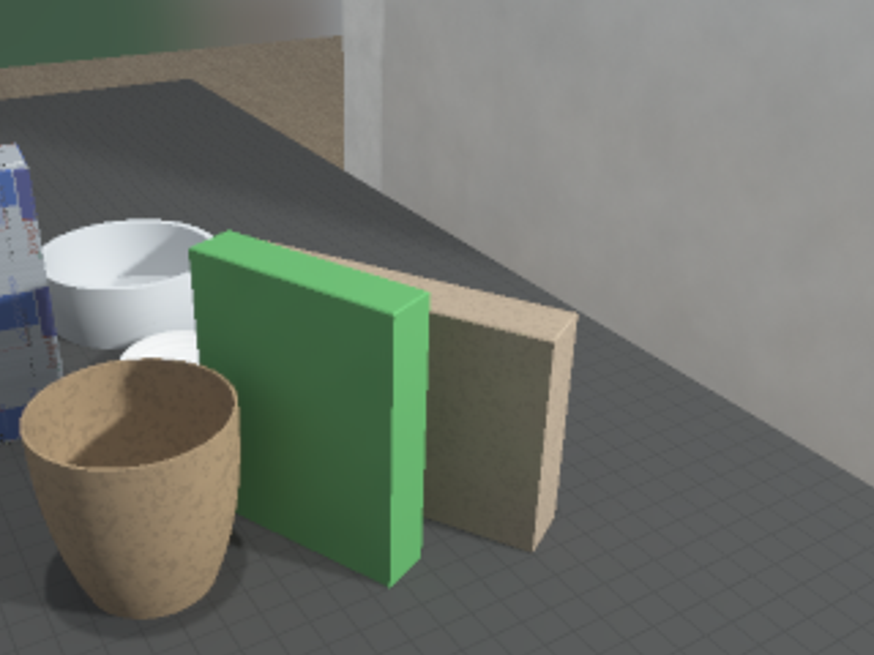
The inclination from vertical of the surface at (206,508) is 6 deg.
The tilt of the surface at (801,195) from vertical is 0 deg.
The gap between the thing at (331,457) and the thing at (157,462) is 0.010m.
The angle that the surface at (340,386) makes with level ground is 90 deg.
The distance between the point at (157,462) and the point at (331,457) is 0.083m.
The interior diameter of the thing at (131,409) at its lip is 0.083m.
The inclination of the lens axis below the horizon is 28 deg.
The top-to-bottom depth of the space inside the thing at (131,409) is 0.086m.
